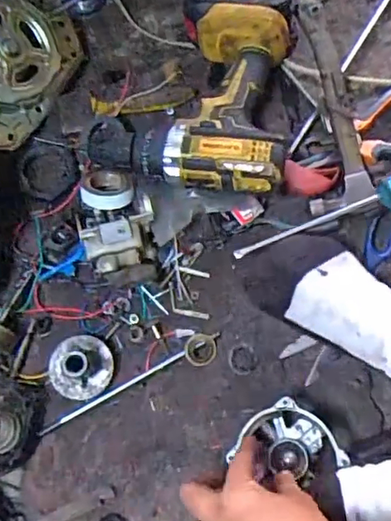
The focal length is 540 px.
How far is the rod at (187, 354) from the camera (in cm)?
51.1
